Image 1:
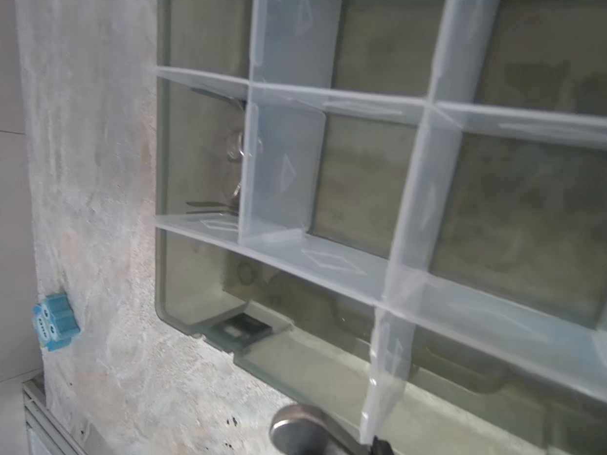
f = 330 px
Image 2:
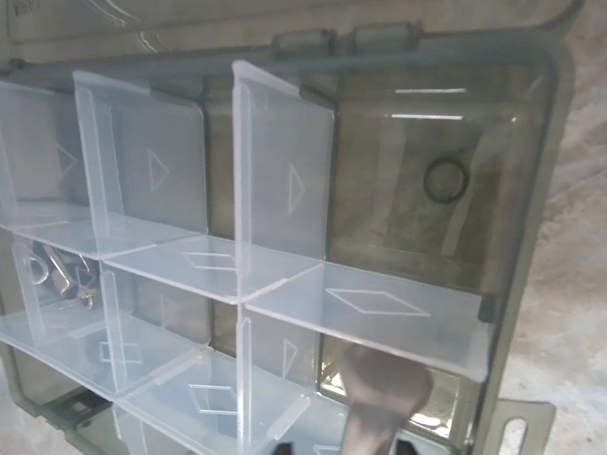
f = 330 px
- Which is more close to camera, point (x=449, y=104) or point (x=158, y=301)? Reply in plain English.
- Checking point (x=449, y=104) against point (x=158, y=301), the one with less depth is point (x=449, y=104).
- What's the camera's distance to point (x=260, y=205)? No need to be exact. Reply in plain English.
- The distance from the camera to point (x=260, y=205) is 108 mm.
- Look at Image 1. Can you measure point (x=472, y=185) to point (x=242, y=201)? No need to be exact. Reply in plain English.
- Point (x=472, y=185) and point (x=242, y=201) are 103 mm apart.
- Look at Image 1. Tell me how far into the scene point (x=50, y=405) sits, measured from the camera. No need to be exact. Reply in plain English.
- Measured from the camera, point (x=50, y=405) is 503 mm away.
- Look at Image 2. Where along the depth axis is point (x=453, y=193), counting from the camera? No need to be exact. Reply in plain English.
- Relative to the camera, point (x=453, y=193) sits at a depth of 119 mm.
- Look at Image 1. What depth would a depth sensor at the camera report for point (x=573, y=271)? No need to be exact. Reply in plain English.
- Along the camera's viewing axis, point (x=573, y=271) is 121 mm out.
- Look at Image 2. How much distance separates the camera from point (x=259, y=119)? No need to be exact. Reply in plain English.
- Point (x=259, y=119) has a depth from the camera of 103 mm.
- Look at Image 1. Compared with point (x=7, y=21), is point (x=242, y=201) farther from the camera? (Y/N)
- N
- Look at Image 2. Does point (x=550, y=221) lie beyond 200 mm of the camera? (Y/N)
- N
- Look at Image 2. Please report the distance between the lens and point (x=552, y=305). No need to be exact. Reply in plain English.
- From the lens, point (x=552, y=305) is about 105 mm away.
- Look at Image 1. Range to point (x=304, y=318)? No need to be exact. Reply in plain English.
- The distance from the camera to point (x=304, y=318) is 212 mm.
